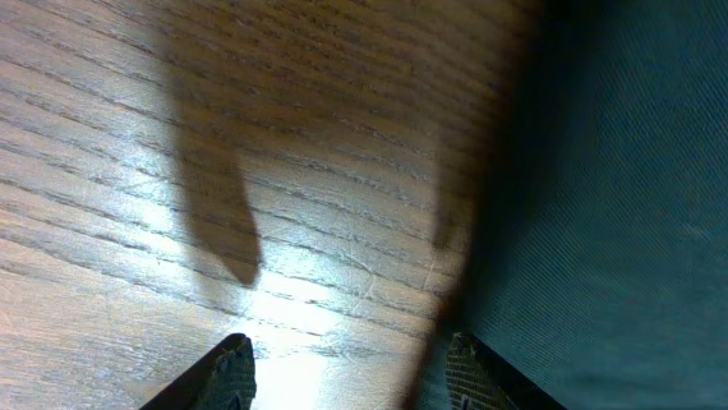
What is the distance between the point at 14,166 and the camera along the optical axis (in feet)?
0.28

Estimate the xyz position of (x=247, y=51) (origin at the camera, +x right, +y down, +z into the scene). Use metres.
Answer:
(-0.024, -0.031, 0.083)

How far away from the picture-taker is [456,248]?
113 millimetres

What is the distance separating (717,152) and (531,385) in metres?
0.09

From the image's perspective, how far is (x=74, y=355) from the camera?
10.7cm

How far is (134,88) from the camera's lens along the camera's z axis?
8.3cm

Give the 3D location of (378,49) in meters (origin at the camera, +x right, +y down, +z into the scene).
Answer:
(0.003, -0.033, 0.088)

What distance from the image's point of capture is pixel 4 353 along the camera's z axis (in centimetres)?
10.3

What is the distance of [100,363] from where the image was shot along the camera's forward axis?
0.358 ft

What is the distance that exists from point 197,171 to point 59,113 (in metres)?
0.03

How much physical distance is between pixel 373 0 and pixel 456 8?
18 millimetres

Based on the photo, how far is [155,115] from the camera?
0.280ft

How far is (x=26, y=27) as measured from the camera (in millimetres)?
75

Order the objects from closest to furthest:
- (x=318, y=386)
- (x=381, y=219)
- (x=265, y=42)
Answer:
(x=265, y=42) < (x=381, y=219) < (x=318, y=386)

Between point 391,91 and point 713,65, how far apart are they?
0.08 metres

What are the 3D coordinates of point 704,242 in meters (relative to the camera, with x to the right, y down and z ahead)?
(0.103, 0.011, 0.127)

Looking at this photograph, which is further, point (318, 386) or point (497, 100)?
point (318, 386)

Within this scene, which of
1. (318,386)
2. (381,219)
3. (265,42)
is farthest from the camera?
(318,386)

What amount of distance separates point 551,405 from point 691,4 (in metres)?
0.09

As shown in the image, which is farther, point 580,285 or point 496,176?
point 580,285

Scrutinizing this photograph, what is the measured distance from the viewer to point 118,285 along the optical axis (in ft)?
0.33

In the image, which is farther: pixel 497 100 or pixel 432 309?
pixel 432 309

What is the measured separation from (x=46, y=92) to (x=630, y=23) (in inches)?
4.91
